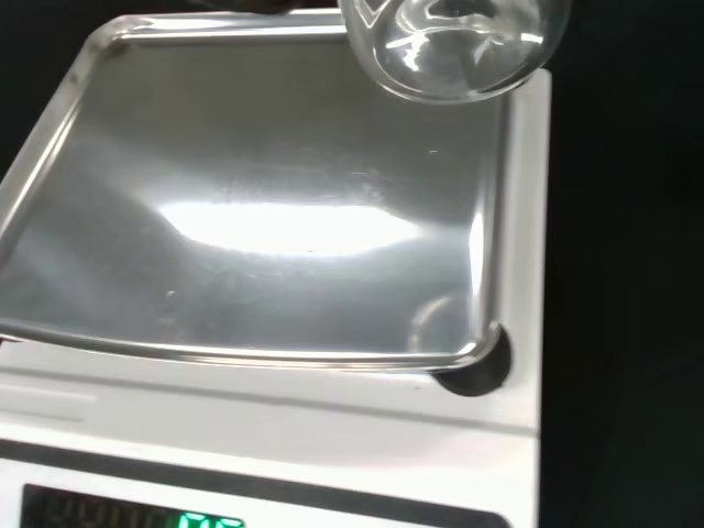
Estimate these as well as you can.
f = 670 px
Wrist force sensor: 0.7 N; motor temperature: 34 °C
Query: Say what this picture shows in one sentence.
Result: A white digital scale with an empty, shiny metal tray sits against a dark background, with a clear, rounded glass-like object at the top.
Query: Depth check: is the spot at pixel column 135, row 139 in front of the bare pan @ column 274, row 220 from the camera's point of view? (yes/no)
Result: no
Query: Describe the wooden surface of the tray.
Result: The tray isn't wooden; it has a shiny metal surface.
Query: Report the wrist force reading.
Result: The wrist force sensor reads 0.7 N.
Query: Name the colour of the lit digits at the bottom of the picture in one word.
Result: Green
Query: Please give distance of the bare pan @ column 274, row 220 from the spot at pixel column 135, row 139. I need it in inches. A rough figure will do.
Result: 3 in
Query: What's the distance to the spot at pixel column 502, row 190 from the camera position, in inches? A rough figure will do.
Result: 9 in
